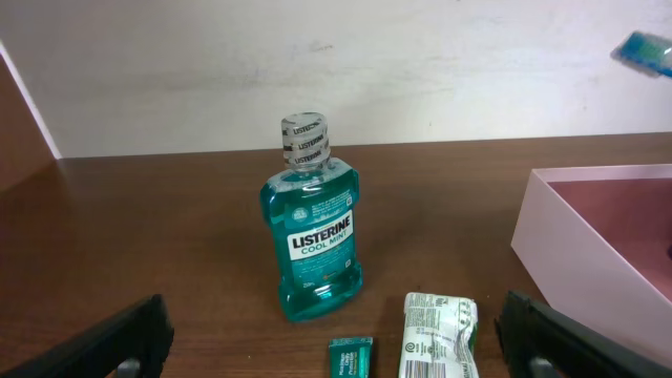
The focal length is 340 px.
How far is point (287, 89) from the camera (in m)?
0.574
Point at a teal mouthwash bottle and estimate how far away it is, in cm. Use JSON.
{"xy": [309, 195], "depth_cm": 23.8}
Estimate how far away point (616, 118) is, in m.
0.592
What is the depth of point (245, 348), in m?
0.277
